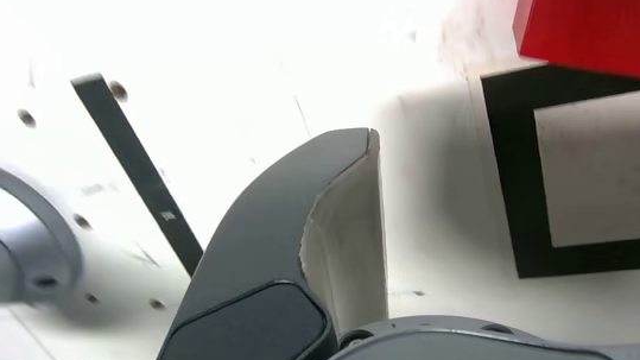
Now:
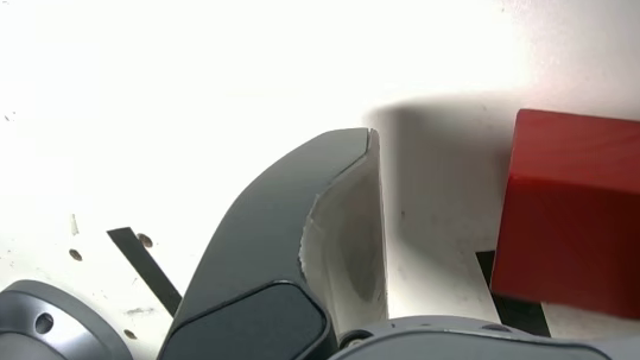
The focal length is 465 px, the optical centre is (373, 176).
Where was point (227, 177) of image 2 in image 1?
[227, 1]
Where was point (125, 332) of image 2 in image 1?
[76, 219]
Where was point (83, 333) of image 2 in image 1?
[30, 219]
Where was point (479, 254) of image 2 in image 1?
[483, 79]
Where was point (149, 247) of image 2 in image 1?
[121, 101]
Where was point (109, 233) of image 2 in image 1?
[74, 84]
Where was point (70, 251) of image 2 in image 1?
[20, 113]
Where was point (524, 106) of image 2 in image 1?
out of view
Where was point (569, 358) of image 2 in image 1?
on the gripper
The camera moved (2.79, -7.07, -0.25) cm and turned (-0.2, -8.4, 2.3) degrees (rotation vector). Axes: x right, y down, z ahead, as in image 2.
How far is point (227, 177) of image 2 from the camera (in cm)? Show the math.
Same point in image 1: (227, 1)
Lens distortion: small
With the camera's turn undone = (227, 1) rotated by (0.2, 8.4, -2.3) degrees = (292, 10)
Parallax in y = 10 - 177 = -167 px
Pixels from centre = 10 - 176 = -166 px
Depth = (focal length * move down - pixels from centre * move ahead) / parallax = (465 * (-7.07) - (-166) * (-0.25)) / (-167) = (-3287.55 - 41.5) / (-167) = -3329.05 / (-167) = 19.9 cm
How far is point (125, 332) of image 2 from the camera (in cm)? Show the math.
Same point in image 1: (76, 219)
Lens distortion: small
With the camera's turn undone = (76, 219) rotated by (0.2, 8.4, -2.3) degrees = (166, 224)
Parallax in y = 224 - 332 = -108 px
Pixels from centre = 224 - 176 = 48 px
Depth = (focal length * move down - pixels from centre * move ahead) / parallax = (465 * (-7.07) - 48 * (-0.25)) / (-108) = (-3287.55 - (-12)) / (-108) = -3275.55 / (-108) = 30.3 cm
